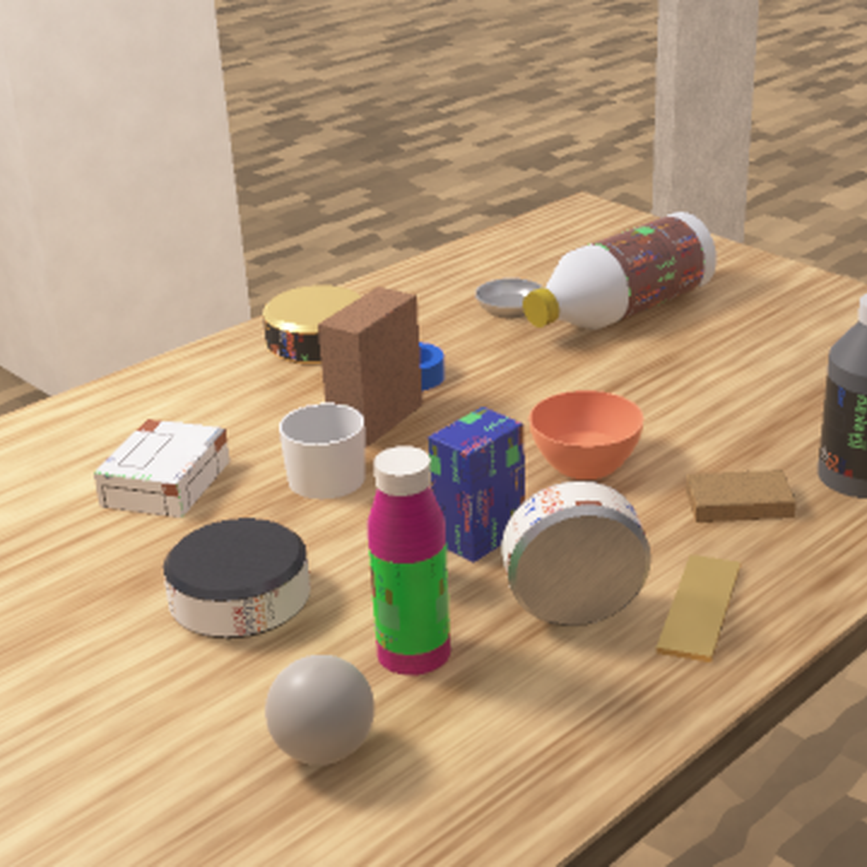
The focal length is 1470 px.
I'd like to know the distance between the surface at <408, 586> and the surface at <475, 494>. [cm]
11.9 cm
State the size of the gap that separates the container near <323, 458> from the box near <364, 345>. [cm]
1.9 cm
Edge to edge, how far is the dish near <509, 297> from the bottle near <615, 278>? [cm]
1.5 cm
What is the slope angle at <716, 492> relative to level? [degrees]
1°
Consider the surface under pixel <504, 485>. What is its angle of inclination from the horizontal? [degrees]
90°
